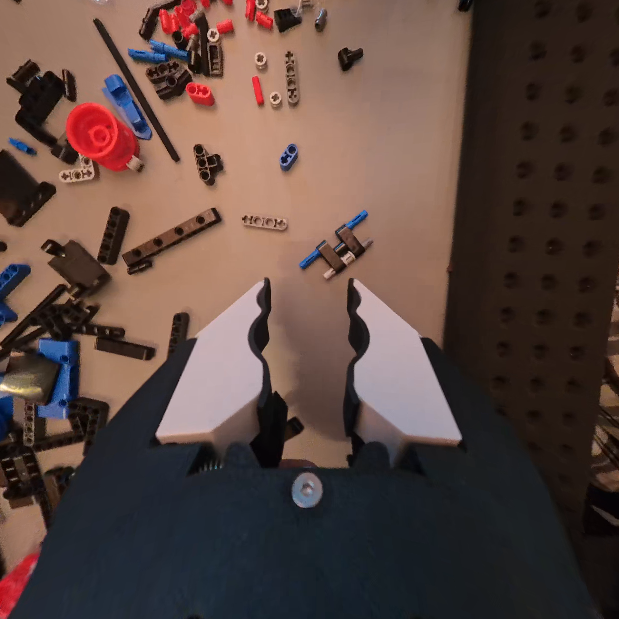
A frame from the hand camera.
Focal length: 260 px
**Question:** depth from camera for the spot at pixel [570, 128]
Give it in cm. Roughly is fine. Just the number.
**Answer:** 15

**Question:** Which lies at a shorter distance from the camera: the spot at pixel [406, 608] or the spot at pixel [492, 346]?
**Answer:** spot at pixel [406, 608]

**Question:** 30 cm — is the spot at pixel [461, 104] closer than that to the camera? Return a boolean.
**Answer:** true

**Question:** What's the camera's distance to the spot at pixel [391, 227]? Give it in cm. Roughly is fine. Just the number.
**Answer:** 18

